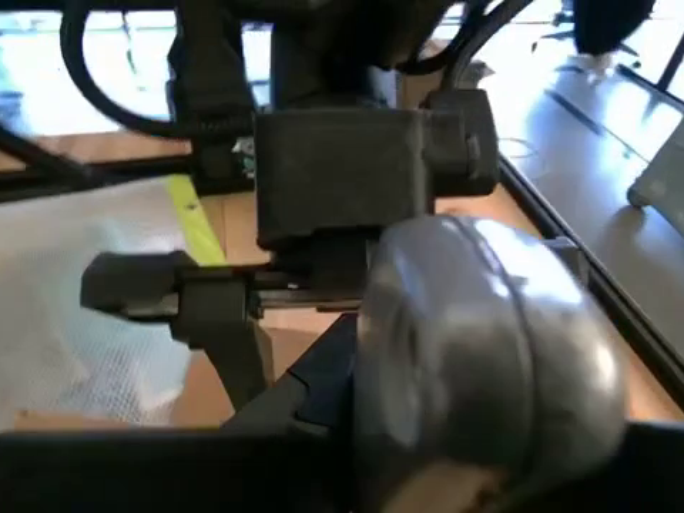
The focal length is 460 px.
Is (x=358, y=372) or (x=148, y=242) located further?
(x=148, y=242)

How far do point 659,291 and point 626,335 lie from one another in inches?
52.55

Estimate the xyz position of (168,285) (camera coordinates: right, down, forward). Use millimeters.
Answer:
(-63, 11, 169)

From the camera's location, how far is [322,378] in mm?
71

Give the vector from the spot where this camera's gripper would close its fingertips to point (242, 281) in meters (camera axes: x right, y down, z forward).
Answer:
(-0.051, -0.009, 0.067)

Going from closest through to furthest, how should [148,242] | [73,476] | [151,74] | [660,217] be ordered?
1. [73,476]
2. [148,242]
3. [660,217]
4. [151,74]

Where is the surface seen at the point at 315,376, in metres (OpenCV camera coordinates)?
(-0.004, 0.019, 0.072)

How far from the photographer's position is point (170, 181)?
545 mm

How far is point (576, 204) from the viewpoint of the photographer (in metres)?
1.864

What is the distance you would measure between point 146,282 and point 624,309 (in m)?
0.441

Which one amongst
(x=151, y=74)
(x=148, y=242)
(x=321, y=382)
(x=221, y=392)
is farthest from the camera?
(x=151, y=74)

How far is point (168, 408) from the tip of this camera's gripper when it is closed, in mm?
293

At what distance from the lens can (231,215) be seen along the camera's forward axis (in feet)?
1.749

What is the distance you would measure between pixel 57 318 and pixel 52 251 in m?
0.081

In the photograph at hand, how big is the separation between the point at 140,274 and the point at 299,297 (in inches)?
2.34

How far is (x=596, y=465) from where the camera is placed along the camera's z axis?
0.047m

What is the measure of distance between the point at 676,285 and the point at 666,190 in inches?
14.91

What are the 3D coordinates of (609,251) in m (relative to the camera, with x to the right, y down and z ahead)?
(0.982, -0.018, 1.648)

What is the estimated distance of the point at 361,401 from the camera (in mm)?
73

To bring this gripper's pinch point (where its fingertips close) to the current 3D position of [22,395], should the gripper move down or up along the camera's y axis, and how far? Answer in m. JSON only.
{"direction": "down", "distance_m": 0.085}

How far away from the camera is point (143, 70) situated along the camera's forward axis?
262.8 cm

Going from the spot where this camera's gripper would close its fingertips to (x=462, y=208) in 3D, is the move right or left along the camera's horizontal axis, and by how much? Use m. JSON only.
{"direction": "right", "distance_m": 0.136}

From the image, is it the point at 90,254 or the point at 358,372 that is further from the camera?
the point at 90,254

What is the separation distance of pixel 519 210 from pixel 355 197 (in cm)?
49.8

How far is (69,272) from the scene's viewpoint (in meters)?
0.428

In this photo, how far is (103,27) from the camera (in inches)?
118.33

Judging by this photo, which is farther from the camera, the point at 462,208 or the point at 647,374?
the point at 462,208
